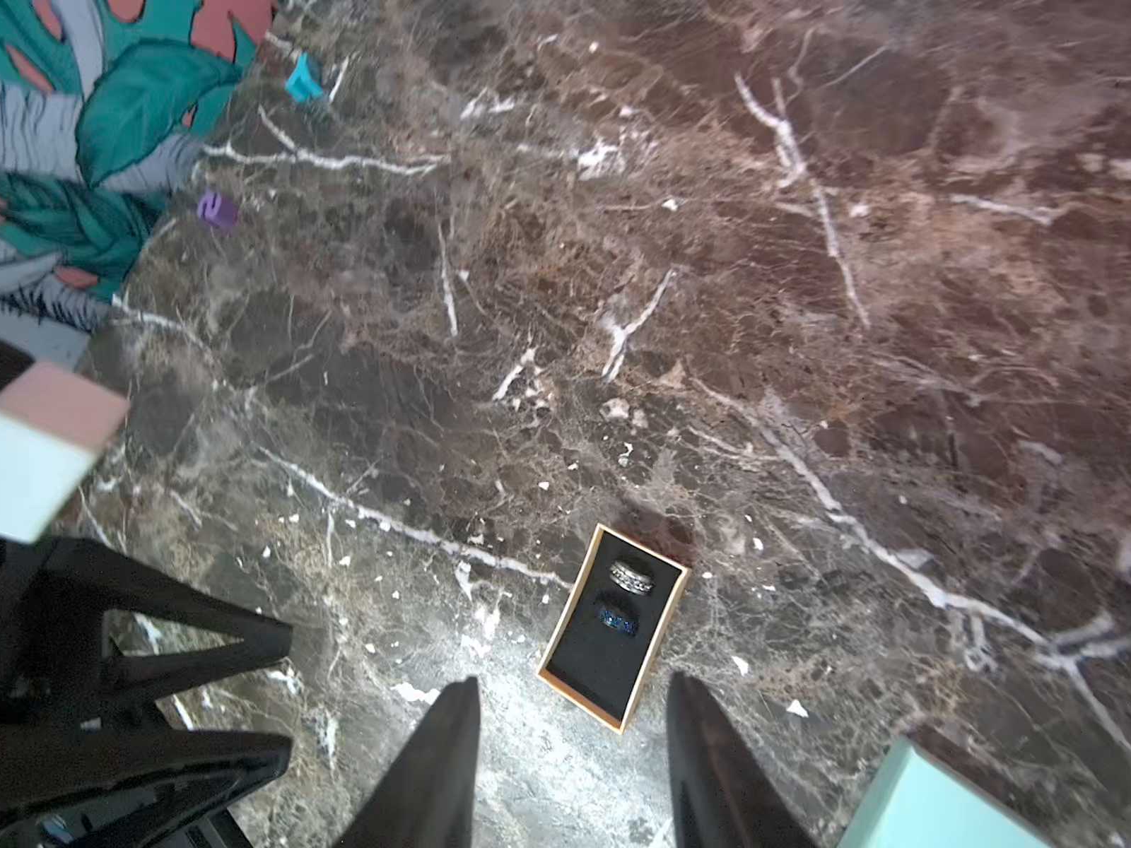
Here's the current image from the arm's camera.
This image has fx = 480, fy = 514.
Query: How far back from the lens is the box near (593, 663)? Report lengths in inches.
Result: The estimated depth of the box near (593, 663) from the camera is 9.3 inches.
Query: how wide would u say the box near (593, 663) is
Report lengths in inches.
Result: The width of the box near (593, 663) is 1.9 inches.
